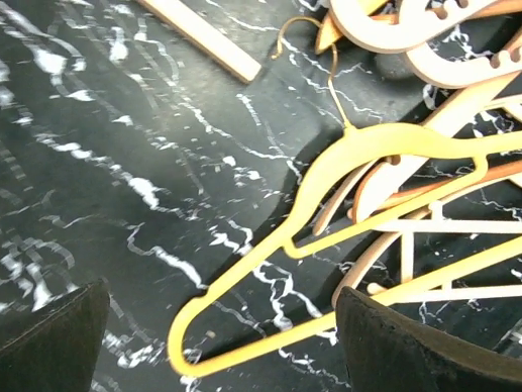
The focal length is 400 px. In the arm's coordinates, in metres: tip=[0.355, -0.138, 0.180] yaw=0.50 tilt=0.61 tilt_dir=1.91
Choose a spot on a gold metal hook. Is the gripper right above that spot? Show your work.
Gold metal hook: pixel (295, 19)
Going straight down, the gripper lands at: (199, 211)
Offset right in the picture: about 0.069 m
Offset up in the picture: about 0.138 m
Picture right, in the arm's axes = (cos(yaw), sin(yaw)) = (cos(0.50), sin(0.50)) = (0.878, 0.479)
Picture up, in the arm's axes = (-sin(yaw), cos(yaw)) = (-0.479, 0.878)
Move = offset right * picture right + offset up * picture up = 0.069 * (0.878, 0.479) + 0.138 * (-0.479, 0.878) = (-0.006, 0.154) m
Target = tip + move = (0.355, -0.138) + (-0.006, 0.154) = (0.349, 0.016) m
Length of the move = sqrt((-0.006)^2 + 0.154^2) = 0.154 m
Lined up (within 0.02 m)? 0.154 >= 0.02, so no
